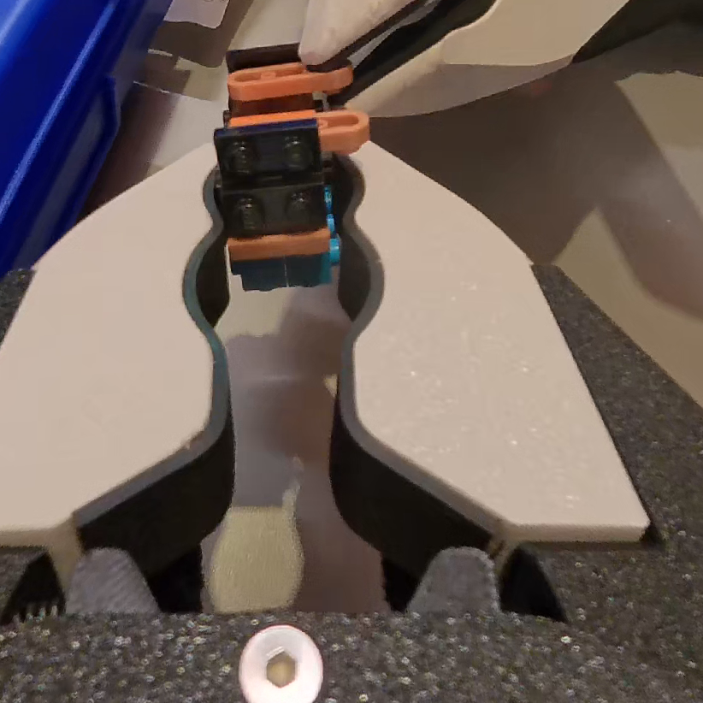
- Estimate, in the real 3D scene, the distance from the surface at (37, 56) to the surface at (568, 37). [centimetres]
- About 11.2 centimetres.
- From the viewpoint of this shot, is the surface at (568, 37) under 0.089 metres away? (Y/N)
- N
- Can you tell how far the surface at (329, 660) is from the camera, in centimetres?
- Somewhere near 5.7 centimetres.
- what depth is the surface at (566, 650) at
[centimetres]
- I'd say 5.9 centimetres.
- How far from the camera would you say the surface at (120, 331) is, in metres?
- I'd estimate 0.084 metres.
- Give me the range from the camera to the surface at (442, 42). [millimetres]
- About 120 millimetres.
